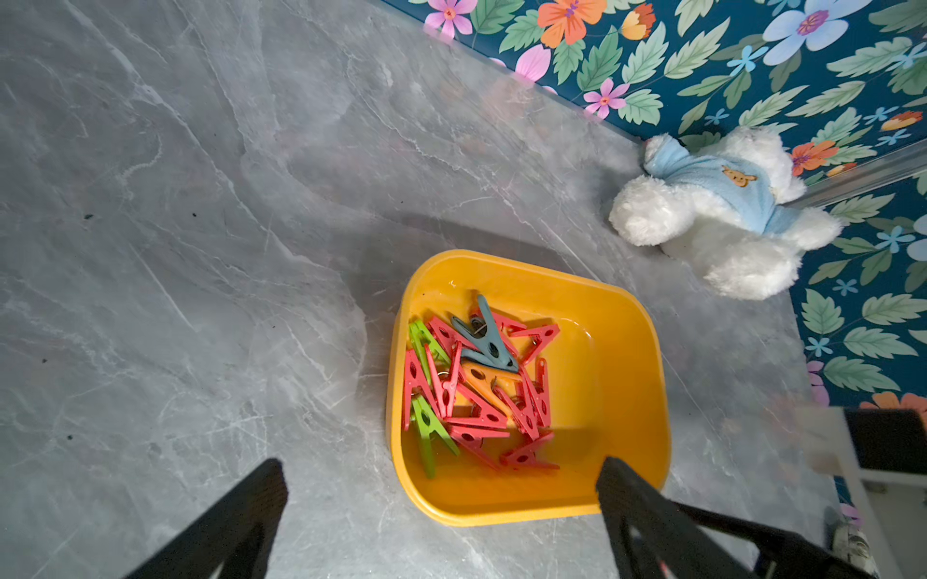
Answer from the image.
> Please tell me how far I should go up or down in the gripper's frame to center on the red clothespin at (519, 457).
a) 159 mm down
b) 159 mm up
a
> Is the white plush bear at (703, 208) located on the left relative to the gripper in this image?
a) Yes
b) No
b
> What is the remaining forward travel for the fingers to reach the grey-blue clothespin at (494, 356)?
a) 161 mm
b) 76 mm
a
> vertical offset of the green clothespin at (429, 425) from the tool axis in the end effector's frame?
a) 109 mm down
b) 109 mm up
a
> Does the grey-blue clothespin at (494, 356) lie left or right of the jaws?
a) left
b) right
b
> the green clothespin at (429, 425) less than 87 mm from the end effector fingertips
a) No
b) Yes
a
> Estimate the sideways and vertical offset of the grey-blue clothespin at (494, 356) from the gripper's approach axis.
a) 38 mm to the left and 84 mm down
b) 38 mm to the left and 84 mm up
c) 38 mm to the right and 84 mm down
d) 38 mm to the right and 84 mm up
c
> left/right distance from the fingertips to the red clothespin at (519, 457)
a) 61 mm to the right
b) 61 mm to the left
a
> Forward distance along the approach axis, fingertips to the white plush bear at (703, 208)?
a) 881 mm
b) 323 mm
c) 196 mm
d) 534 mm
b
